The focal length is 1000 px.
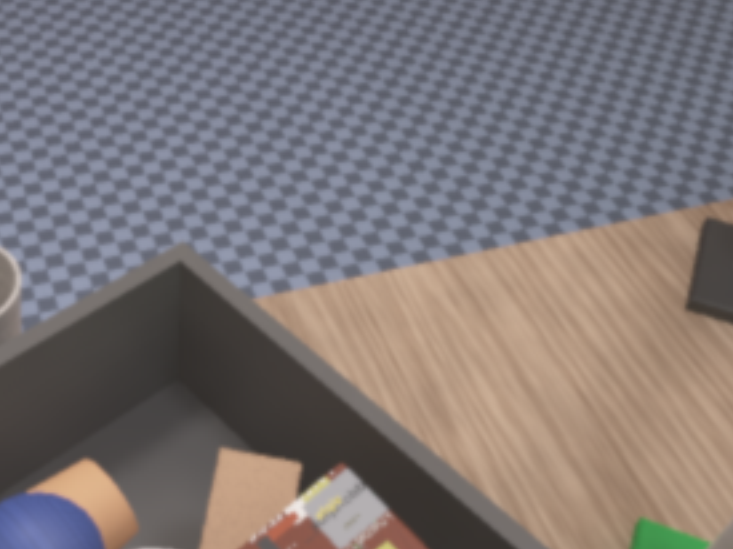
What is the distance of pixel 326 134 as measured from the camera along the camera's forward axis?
2063 millimetres

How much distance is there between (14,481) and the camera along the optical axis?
1.963 ft

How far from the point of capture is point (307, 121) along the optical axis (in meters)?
2.086

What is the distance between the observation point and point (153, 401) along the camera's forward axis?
2.184 feet

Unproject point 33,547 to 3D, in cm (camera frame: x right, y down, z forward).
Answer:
(-14.8, 12.2, 42.2)

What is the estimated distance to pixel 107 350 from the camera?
59.6cm

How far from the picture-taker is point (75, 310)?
0.560m

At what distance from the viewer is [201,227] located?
5.976 feet

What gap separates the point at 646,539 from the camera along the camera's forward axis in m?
0.640

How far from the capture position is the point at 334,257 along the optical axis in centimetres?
181.8
